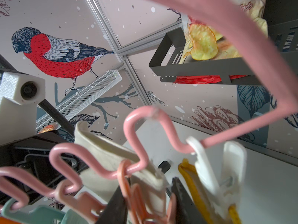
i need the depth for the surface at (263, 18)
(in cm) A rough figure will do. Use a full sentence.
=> The estimated depth of the surface at (263, 18) from the camera is 22 centimetres.
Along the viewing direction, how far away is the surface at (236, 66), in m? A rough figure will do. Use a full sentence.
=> The camera sees the surface at (236, 66) at a depth of 0.19 metres.
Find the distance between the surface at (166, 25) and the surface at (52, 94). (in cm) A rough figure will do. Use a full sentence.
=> Measured in 3D, the distance from the surface at (166, 25) to the surface at (52, 94) is 57 centimetres.
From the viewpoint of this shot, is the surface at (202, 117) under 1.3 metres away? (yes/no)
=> Yes
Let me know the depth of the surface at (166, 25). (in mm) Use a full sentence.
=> The surface at (166, 25) appears at a camera distance of 433 millimetres.
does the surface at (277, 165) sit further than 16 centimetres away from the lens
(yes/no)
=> Yes
